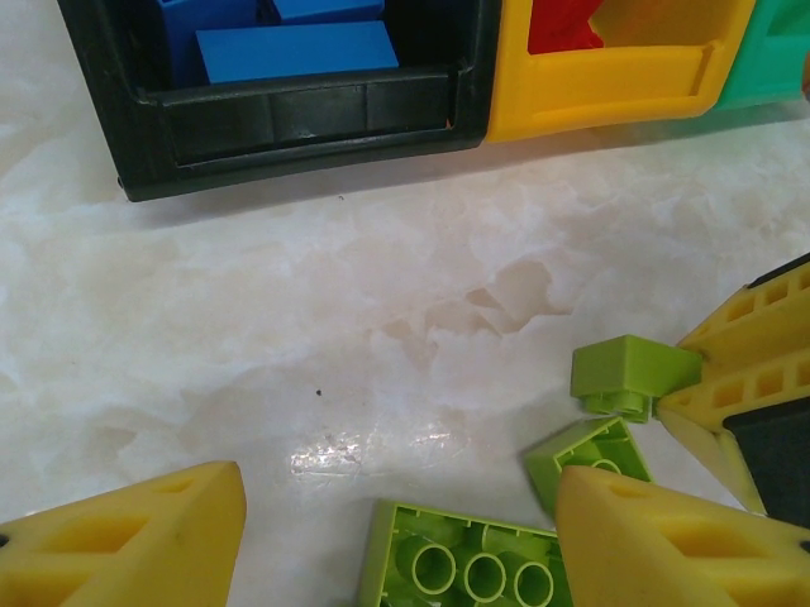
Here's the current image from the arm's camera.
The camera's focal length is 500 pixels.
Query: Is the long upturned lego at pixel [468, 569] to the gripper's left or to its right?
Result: right
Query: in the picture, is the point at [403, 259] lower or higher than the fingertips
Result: higher
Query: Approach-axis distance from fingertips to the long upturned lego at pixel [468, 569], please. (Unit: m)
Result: 0.025
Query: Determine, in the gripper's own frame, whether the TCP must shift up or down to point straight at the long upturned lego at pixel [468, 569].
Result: down
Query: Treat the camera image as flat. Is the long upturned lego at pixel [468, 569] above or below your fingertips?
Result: below
